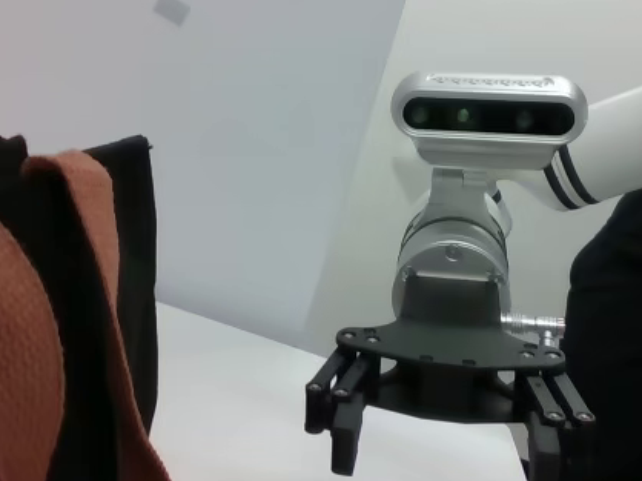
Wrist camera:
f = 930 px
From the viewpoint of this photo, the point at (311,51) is 0.84 m away.
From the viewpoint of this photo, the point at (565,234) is 2.06 m away.
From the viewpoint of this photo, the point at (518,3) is 1.87 m away.
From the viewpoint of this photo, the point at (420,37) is 1.89 m away.
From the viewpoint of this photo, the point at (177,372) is 0.72 m away.
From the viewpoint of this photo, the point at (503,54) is 1.89 m away.
